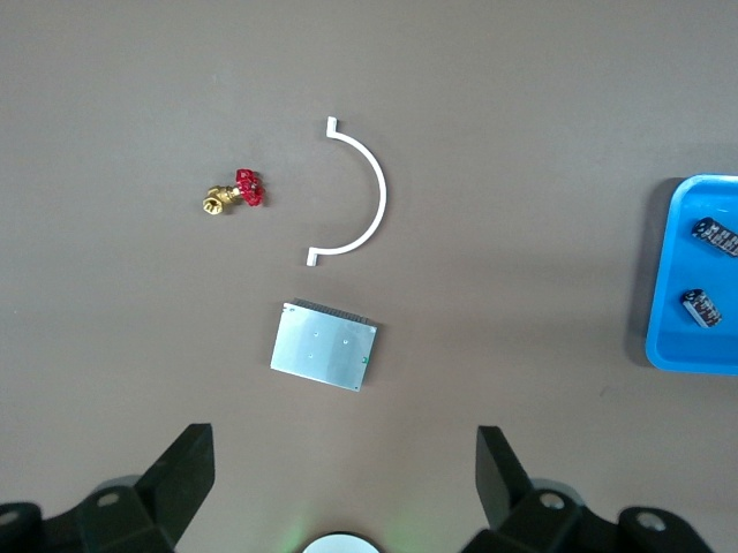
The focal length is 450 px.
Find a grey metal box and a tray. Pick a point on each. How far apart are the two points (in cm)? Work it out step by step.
Grey metal box: at (324, 345), depth ~ 61.7 cm
Tray: at (683, 346), depth ~ 62.3 cm
Gap in the image plane ~ 50.3 cm
Depth gap = 62.3 - 61.7 = 0.6 cm
Total distance = sqrt(gap in the image plane**2 + depth gap**2) = sqrt(50.3**2 + 0.6**2) = 50.3 cm
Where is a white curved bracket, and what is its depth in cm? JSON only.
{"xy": [314, 252], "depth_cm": 60.7}
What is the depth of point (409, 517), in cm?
70.0
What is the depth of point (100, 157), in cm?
61.8
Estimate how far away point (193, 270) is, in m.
0.642
